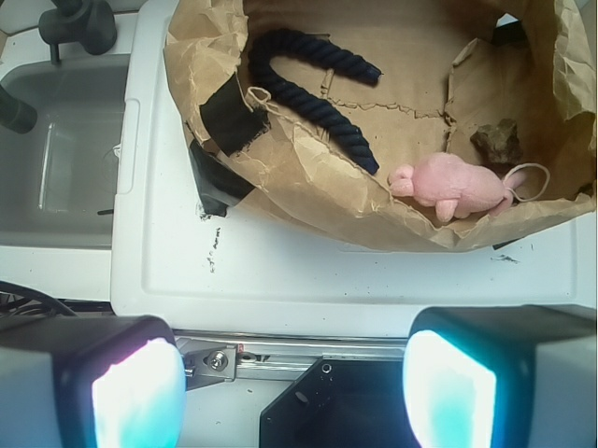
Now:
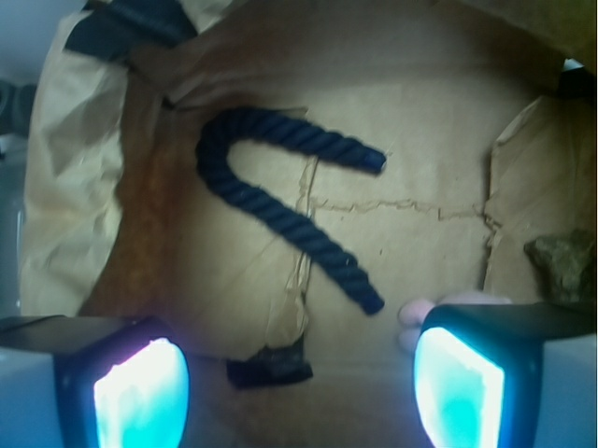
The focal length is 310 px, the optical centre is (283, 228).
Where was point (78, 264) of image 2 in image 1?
[226, 50]
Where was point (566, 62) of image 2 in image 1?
[498, 21]
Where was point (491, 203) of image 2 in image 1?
[449, 105]
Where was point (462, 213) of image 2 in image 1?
[429, 114]
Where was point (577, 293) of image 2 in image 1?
[506, 153]
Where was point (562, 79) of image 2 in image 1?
[495, 33]
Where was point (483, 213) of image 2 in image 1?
[443, 113]
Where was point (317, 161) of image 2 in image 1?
[333, 74]
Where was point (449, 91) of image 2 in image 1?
[422, 37]
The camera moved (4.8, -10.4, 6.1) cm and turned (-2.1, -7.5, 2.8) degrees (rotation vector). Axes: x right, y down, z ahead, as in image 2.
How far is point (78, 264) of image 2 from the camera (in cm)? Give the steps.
Same point in image 1: (226, 50)
Lens distortion: too large to triangulate
Depth ≈ 9.0 cm
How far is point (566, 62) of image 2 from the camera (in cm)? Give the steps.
Same point in image 1: (498, 21)
Lens distortion: too large to triangulate
Depth ≈ 15.1 cm
